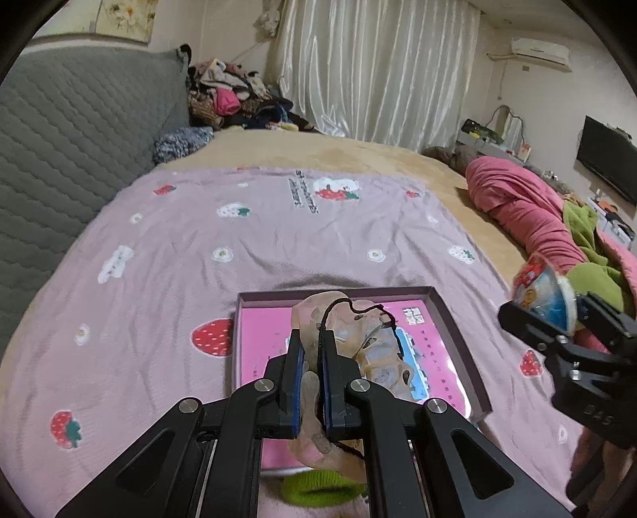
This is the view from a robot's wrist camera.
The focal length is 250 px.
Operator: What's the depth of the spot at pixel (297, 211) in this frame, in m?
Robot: about 0.521 meters
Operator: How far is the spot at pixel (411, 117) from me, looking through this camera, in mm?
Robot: about 2131 millimeters
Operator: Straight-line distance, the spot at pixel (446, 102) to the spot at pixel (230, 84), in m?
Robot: about 2.344 meters
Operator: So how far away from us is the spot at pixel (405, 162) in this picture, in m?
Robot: about 1.081 meters
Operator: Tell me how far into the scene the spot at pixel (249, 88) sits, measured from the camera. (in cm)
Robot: about 130.6 centimeters
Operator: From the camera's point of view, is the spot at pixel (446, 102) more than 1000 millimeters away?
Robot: yes
